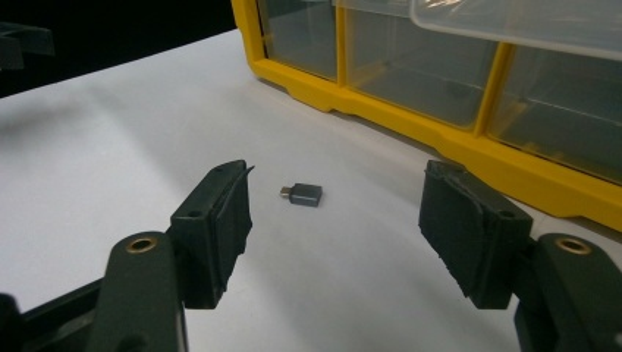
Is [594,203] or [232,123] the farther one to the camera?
[232,123]

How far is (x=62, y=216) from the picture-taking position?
0.701 feet

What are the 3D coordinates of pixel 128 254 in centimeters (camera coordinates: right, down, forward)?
(-3.7, 1.6, 6.5)

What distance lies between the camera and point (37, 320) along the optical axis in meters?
0.061

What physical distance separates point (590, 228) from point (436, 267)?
3.56 inches

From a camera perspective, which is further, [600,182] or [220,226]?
[600,182]

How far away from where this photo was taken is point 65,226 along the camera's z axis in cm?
20.5

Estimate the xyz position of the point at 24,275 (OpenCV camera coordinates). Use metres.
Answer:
(-0.161, 0.056, 0.179)

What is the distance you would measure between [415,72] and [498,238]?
17.0 centimetres

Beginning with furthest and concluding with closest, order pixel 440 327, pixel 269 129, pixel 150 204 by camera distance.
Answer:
pixel 269 129
pixel 150 204
pixel 440 327

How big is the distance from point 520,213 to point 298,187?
0.147 metres

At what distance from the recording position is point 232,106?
32.2 cm

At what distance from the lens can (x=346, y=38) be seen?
0.249m

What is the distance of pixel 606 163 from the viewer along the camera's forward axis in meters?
0.159

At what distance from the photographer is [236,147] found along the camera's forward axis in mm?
263

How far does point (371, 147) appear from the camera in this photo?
0.249 metres

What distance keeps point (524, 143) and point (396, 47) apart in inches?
3.99

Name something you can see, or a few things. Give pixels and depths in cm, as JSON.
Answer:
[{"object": "small dark adapter", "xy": [307, 195], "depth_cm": 20.2}]
